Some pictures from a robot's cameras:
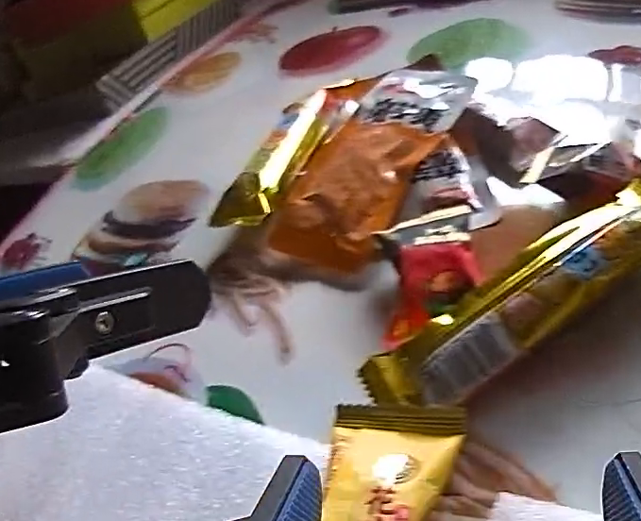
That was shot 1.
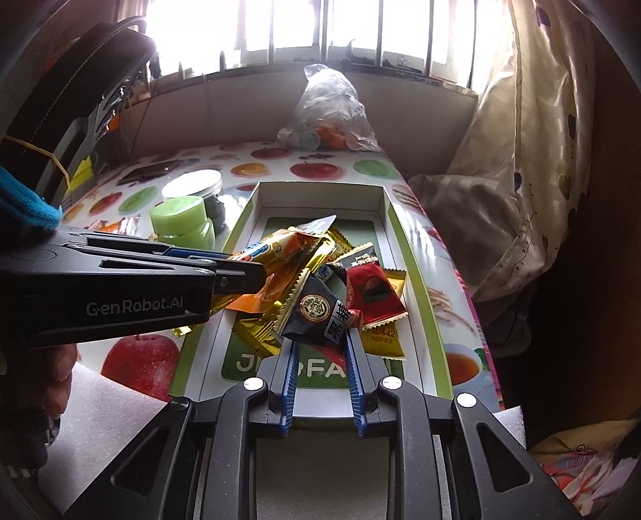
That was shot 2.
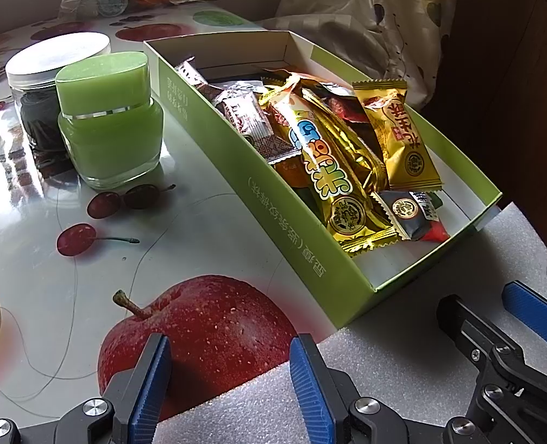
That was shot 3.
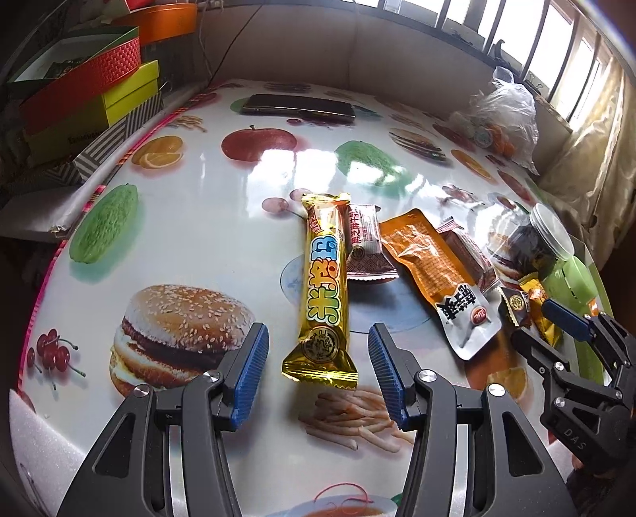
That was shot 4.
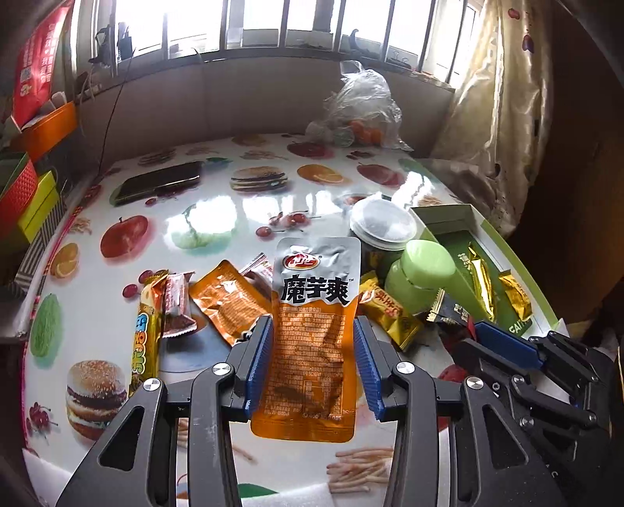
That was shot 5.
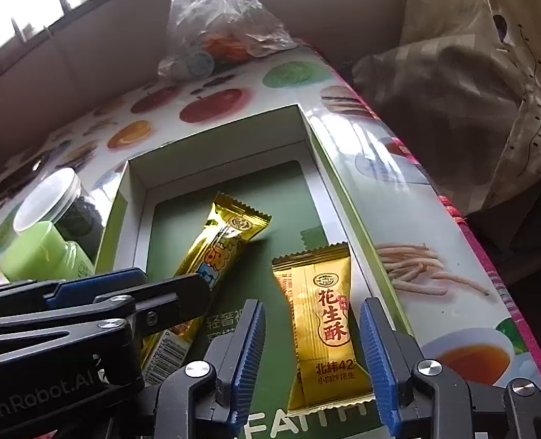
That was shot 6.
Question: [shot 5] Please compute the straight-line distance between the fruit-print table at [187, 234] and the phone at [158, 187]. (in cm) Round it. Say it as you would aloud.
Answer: fourteen centimetres

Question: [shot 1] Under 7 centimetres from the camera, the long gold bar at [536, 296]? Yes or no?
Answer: no

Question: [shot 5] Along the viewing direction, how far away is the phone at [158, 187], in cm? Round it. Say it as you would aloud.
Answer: thirty-two centimetres

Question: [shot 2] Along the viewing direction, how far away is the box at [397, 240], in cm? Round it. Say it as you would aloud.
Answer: twenty-two centimetres

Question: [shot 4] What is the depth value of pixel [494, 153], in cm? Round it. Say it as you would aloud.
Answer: forty centimetres

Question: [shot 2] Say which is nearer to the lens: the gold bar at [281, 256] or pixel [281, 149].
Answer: the gold bar at [281, 256]

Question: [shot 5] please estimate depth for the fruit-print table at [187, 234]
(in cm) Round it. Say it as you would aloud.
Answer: twenty-seven centimetres

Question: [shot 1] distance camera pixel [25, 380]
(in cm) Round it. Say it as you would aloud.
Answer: nine centimetres

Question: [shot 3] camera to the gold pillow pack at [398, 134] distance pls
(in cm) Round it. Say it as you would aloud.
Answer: nineteen centimetres

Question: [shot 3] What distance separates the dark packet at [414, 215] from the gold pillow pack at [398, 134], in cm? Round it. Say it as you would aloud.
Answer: five centimetres

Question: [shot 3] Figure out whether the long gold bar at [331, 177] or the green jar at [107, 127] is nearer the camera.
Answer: the green jar

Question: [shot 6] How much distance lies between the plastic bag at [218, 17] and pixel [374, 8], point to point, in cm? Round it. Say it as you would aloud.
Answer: thirty-four centimetres

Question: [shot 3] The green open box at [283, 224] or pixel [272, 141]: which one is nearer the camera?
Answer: the green open box at [283, 224]

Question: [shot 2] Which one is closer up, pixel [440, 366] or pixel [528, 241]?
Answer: pixel [440, 366]

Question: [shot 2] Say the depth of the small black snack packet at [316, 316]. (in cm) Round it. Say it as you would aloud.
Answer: eleven centimetres

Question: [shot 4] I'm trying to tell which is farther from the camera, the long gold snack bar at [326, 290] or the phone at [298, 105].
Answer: the phone

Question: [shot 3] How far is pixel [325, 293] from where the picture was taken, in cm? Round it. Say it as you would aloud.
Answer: fourteen centimetres

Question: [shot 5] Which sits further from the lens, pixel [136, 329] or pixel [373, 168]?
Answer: pixel [373, 168]

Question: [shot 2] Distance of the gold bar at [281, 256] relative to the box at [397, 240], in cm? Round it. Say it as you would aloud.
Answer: eleven centimetres

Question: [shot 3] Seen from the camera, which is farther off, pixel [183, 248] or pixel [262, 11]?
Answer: pixel [262, 11]

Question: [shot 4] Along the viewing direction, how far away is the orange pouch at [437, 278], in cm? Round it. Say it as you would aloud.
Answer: sixteen centimetres

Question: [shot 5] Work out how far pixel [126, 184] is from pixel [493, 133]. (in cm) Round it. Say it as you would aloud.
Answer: ninety-two centimetres

